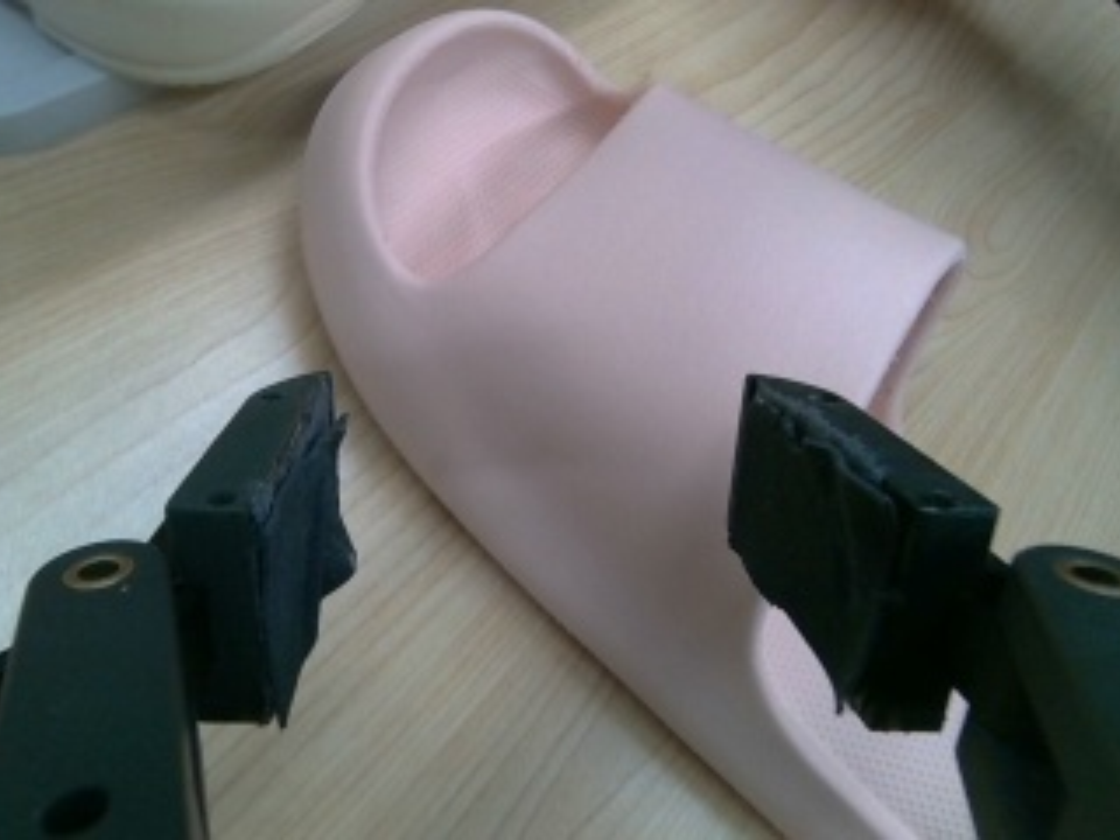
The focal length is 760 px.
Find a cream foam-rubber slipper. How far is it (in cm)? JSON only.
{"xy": [582, 253], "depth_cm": 14.9}
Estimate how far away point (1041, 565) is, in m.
0.068
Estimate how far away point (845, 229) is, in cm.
14.4
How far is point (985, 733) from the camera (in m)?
0.070
